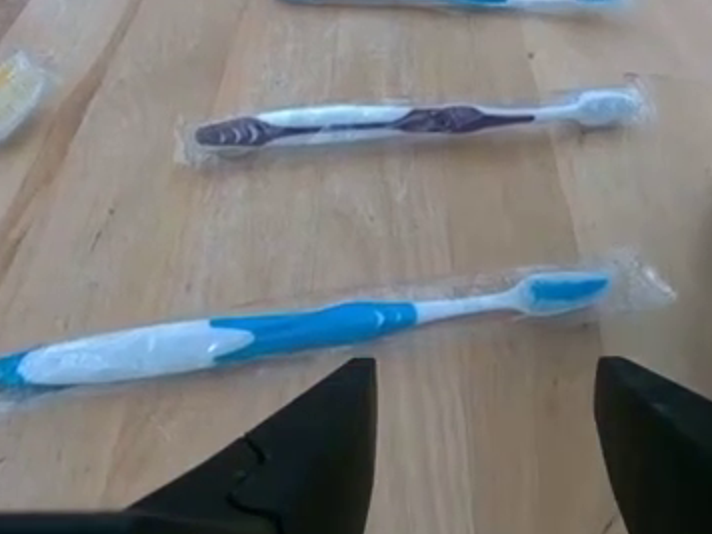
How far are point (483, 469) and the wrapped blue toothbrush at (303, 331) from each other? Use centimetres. The distance is about 6.6 centimetres.
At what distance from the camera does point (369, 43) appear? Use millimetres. 311 millimetres or so.
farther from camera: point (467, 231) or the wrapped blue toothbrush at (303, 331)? The farther one is point (467, 231).
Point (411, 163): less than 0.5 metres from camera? yes
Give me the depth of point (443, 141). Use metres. Approximately 0.267 metres.
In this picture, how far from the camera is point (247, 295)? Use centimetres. 21.1 centimetres, roughly.
